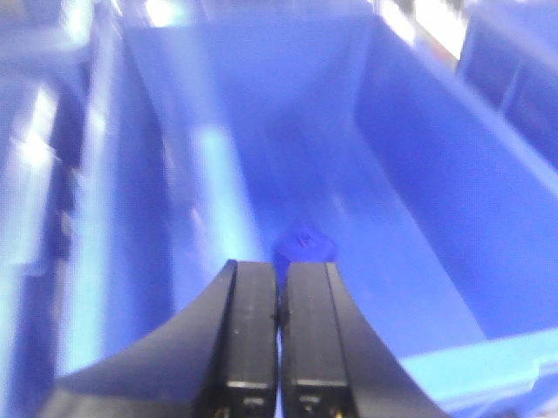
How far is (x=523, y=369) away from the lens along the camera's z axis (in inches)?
8.85

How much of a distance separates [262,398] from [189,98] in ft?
1.804

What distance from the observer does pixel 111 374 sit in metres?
0.064

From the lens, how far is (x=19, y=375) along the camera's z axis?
24.1cm

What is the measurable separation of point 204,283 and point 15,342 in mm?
229

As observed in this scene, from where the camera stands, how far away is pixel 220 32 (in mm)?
540

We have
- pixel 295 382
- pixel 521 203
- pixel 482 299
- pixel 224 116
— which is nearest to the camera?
pixel 295 382

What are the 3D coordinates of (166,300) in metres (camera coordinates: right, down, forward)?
(-0.100, 0.108, 0.422)

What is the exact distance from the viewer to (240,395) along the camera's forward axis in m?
0.076

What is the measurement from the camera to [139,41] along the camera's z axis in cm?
52.7

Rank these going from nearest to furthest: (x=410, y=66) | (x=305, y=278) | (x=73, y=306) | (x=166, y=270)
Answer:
1. (x=305, y=278)
2. (x=73, y=306)
3. (x=166, y=270)
4. (x=410, y=66)

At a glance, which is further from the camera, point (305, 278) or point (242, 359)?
point (305, 278)

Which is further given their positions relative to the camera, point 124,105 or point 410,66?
point 410,66

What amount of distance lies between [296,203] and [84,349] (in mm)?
347

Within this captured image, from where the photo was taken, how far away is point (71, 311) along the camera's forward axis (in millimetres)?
237

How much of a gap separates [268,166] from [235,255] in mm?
155

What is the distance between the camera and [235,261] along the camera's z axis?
11.8cm

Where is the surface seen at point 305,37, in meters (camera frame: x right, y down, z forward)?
(0.047, -0.201, 0.567)

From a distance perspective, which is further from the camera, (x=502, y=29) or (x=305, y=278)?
(x=502, y=29)

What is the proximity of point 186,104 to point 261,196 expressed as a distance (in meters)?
0.171

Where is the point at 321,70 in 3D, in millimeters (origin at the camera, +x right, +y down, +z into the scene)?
(72, -168, 603)

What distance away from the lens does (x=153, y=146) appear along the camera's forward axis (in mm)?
565

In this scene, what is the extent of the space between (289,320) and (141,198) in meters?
0.358
